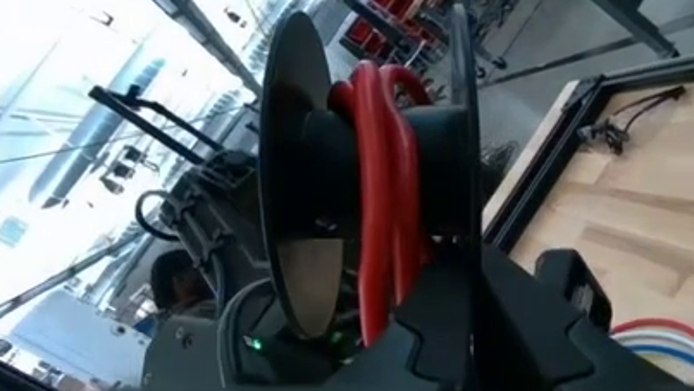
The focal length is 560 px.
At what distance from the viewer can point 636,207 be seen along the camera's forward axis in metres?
0.52

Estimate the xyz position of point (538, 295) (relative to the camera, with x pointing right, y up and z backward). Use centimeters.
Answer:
(2.7, -1.4, -7.7)

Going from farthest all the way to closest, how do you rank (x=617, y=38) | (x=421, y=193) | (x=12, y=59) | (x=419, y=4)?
(x=419, y=4), (x=12, y=59), (x=617, y=38), (x=421, y=193)

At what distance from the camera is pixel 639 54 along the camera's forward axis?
2463 millimetres

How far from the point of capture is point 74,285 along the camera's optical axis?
4775 millimetres

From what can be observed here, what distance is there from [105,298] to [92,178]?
992 mm

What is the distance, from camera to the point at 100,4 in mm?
3946

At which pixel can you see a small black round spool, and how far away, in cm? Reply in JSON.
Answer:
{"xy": [322, 161], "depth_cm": 11.6}

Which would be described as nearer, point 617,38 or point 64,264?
point 617,38

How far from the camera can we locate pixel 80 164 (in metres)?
4.81

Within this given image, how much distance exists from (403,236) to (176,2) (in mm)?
4082

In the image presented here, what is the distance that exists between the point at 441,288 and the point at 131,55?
4.88 metres

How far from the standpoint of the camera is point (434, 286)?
8.2cm

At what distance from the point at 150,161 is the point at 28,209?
0.95 m

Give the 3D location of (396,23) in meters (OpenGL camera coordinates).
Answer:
(0.452, 1.532, -4.863)

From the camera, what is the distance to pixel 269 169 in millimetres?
111

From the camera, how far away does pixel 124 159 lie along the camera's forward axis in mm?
4916

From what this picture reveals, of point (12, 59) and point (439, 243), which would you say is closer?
point (439, 243)
